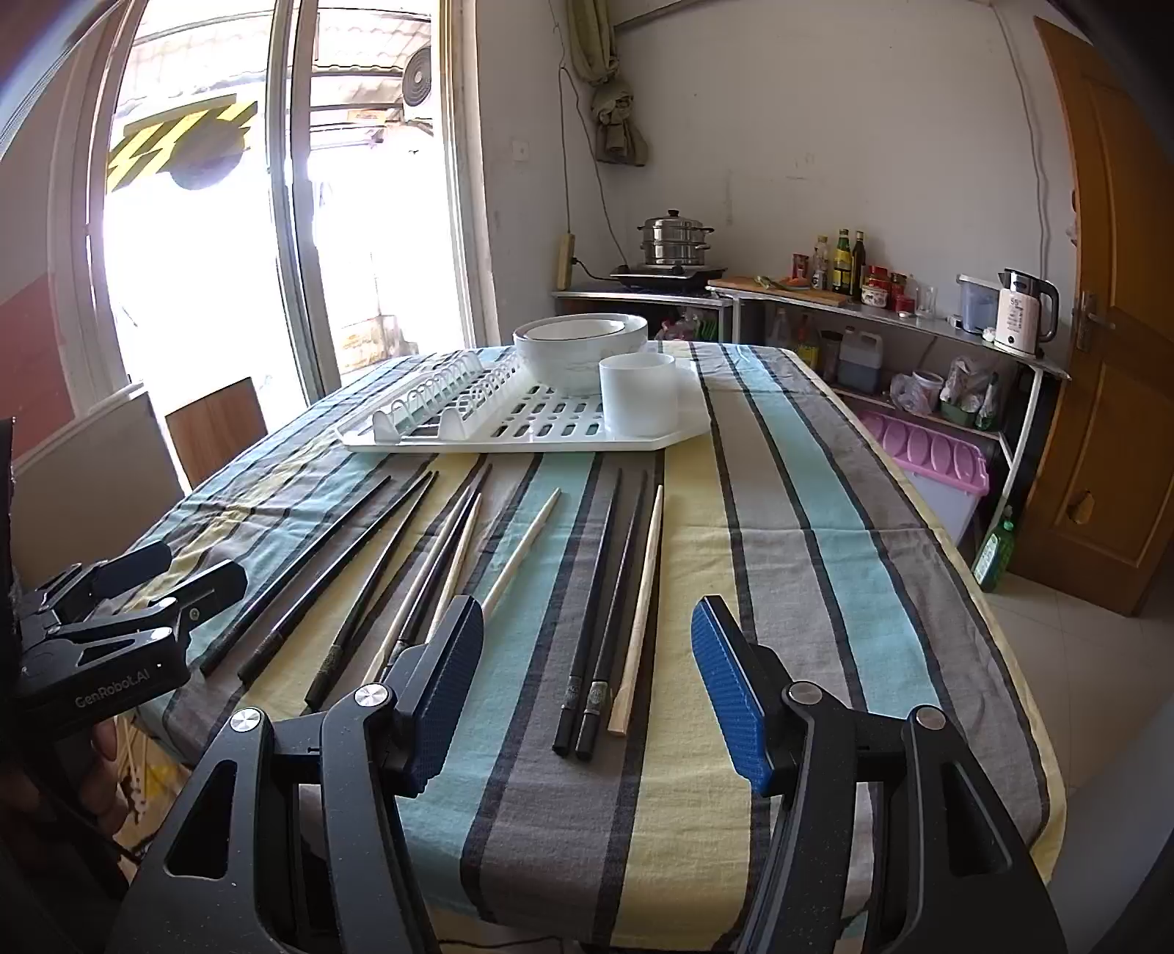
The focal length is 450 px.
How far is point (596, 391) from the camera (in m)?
0.497
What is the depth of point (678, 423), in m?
0.394
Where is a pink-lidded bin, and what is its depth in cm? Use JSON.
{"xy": [947, 468], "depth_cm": 103.5}
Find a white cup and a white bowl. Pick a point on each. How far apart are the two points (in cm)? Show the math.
White cup: pixel (637, 382), depth ~ 36.3 cm
White bowl: pixel (564, 349), depth ~ 44.6 cm
Gap in the image plane ~ 8.5 cm
Depth gap = 44.6 - 36.3 = 8.3 cm
Distance = sqrt(gap in the image plane**2 + depth gap**2) = sqrt(8.5**2 + 8.3**2) = 11.9 cm
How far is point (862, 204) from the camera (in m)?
1.168
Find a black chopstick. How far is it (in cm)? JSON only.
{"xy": [572, 697], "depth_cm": 18.5}
